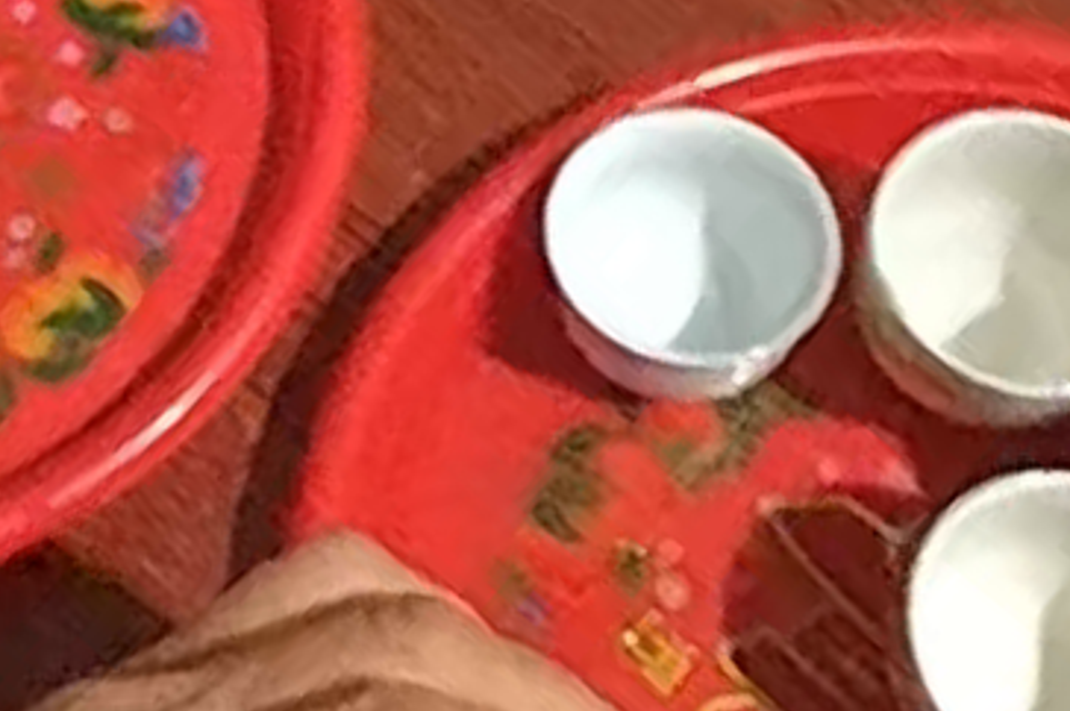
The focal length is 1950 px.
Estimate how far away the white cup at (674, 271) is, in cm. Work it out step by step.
Edge pixels: (541, 248), (843, 248)
Actual size ~ 6.1 cm
Size in the image = 843 - 541 = 302 px
Distance from the camera = focal length * actual size / size in the image = 1950 * 6.1 / 302 = 39.4 cm
